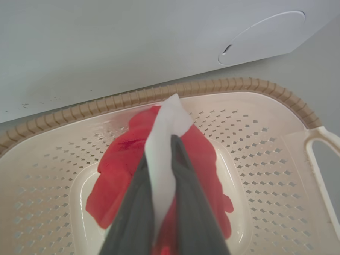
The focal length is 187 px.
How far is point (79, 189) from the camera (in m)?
0.252
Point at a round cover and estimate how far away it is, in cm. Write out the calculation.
Location: (260, 38)
Edge pixels: (225, 48), (302, 28)
Apparent size = √((302 − 225)² + (48 − 28)²) = 80 px
Real size ≈ 11.2 cm
Depth = focal length × real size ÷ apparent size = 187 × 11.2 ÷ 80 = 26.2 cm
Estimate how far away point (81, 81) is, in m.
0.242
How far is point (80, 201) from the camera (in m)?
0.251
